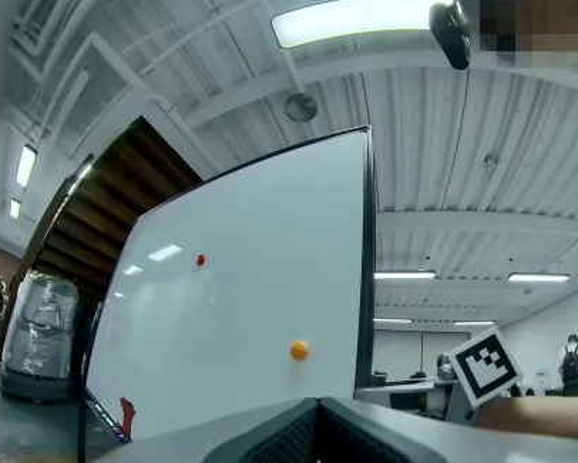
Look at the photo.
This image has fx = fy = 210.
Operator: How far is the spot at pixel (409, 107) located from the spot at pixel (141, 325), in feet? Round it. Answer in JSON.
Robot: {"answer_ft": 7}
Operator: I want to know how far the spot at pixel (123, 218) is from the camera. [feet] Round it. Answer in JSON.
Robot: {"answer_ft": 7}
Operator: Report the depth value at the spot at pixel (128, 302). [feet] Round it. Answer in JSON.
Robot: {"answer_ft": 2}
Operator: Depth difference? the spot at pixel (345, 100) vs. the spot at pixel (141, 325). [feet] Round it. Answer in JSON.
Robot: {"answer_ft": 3}
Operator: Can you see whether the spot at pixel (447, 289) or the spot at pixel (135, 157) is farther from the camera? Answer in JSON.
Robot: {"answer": "spot at pixel (447, 289)"}
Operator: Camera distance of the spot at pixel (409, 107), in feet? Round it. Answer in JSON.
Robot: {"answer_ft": 5}
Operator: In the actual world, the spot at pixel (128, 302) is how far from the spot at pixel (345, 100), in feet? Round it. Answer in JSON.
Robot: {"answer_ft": 6}
